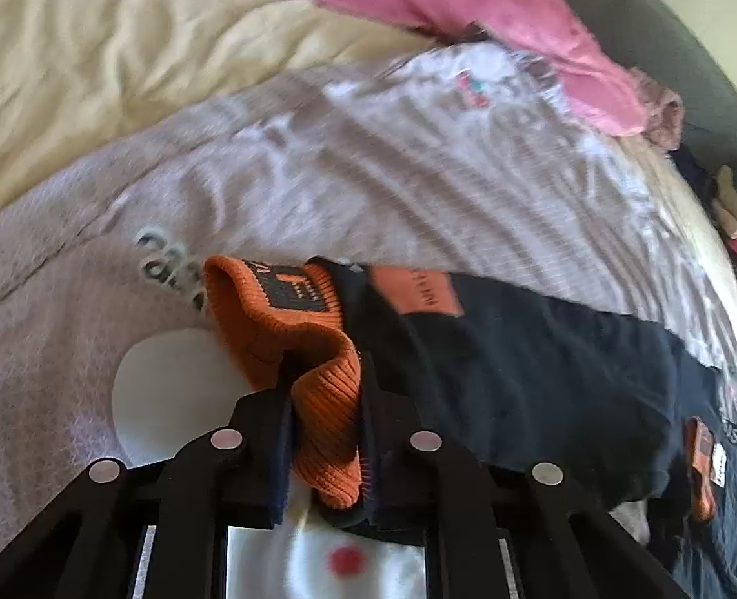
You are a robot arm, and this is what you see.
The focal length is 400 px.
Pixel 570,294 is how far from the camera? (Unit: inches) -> 10.1
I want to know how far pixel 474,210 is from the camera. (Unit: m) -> 0.245
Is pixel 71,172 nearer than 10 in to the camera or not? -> Yes
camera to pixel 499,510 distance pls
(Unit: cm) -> 6.9
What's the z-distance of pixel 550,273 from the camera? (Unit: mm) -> 254
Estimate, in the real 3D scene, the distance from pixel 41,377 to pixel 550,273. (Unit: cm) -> 28.1
